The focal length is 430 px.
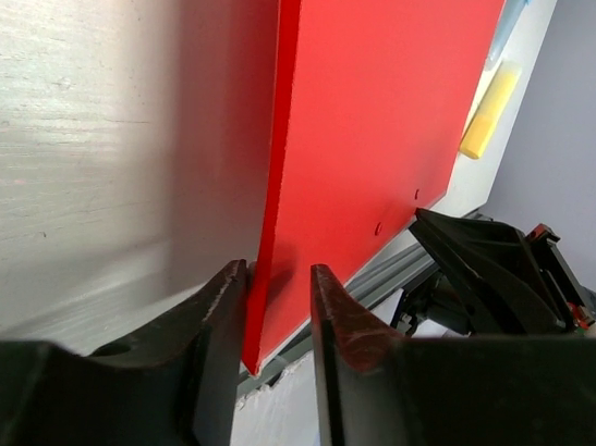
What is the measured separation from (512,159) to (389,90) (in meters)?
0.613

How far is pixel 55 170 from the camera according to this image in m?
0.119

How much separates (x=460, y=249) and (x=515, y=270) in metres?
0.043

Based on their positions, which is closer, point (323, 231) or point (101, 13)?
point (101, 13)

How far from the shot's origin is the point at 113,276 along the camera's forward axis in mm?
149

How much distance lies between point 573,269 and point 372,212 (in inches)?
24.88

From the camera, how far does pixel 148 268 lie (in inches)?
6.31

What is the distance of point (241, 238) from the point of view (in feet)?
0.657

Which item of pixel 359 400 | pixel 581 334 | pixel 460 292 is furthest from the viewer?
pixel 460 292

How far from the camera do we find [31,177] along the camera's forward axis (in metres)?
0.114

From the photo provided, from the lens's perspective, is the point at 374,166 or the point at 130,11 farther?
the point at 374,166

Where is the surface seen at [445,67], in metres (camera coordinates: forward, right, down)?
(0.264, 0.091, -0.096)

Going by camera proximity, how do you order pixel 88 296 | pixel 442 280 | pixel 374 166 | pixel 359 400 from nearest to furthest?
1. pixel 359 400
2. pixel 88 296
3. pixel 374 166
4. pixel 442 280

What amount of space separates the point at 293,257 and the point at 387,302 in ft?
0.933

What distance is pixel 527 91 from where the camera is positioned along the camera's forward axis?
0.681 meters

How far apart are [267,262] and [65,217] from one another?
0.209 ft

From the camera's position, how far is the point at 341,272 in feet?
0.705

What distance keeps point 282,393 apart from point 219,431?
8.61 inches

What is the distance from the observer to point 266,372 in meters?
0.283

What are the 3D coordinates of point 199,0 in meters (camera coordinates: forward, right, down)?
(0.136, -0.031, -0.072)

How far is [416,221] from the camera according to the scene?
33.0 centimetres

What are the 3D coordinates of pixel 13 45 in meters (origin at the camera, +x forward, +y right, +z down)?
(0.100, -0.068, -0.042)

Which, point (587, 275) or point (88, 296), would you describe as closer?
point (88, 296)
